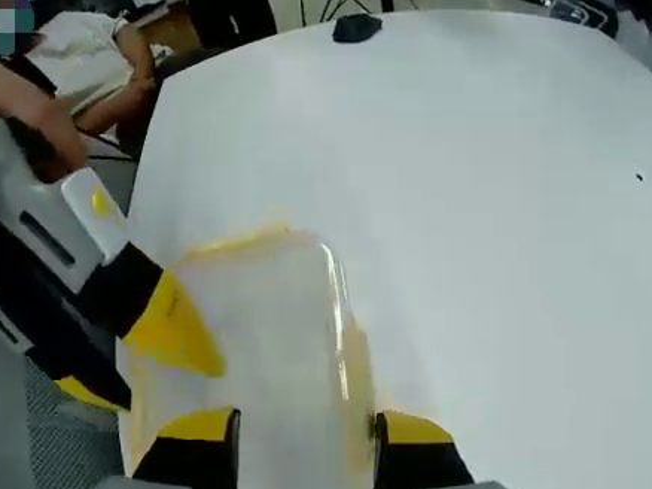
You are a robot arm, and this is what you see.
1. How far from the camera would you say the white worktop at x=493, y=207 is? (Unit: cm) Answer in JSON.
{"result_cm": 22.9}
2. How far from the camera would you say the container at x=262, y=388 is? (Unit: cm) Answer in JSON.
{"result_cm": 18.9}
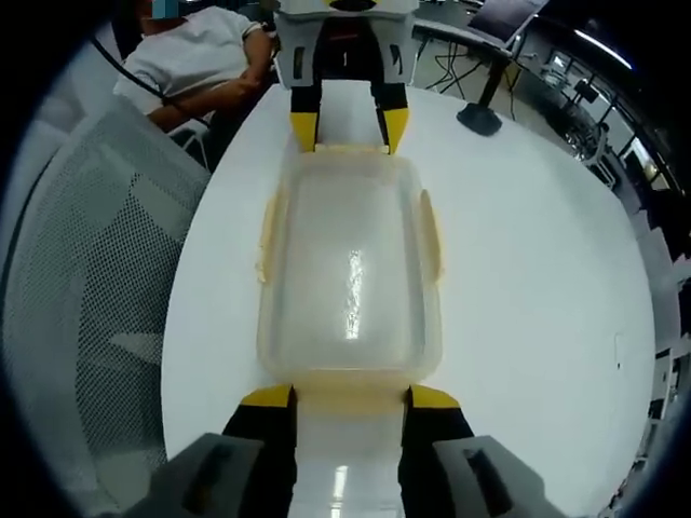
3. How far from the camera would you say pixel x=176, y=364 is? (Unit: cm) Answer in JSON.
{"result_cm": 13.4}
4. How far from the camera would you say pixel x=195, y=381 is? (Unit: cm) Answer in JSON.
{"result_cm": 13.1}
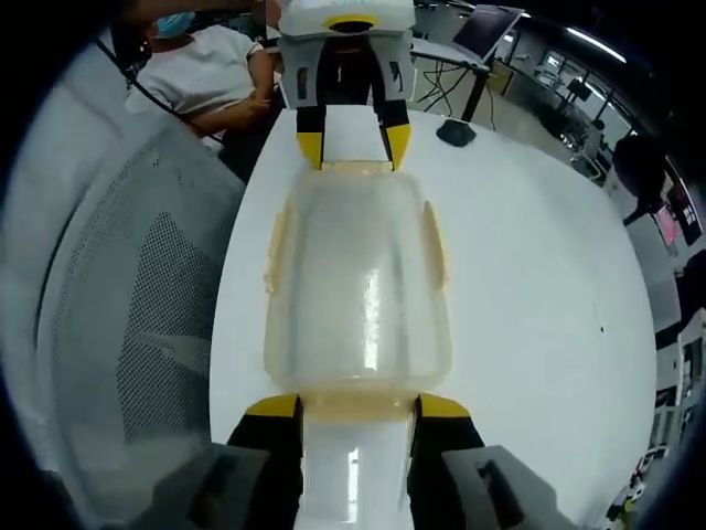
5. How far from the camera would you say the worktop at x=539, y=287 is? (Unit: cm) Answer in JSON.
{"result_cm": 24.5}
6. How far from the camera would you say pixel x=316, y=318 is? (Unit: cm) Answer in JSON.
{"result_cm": 19.0}
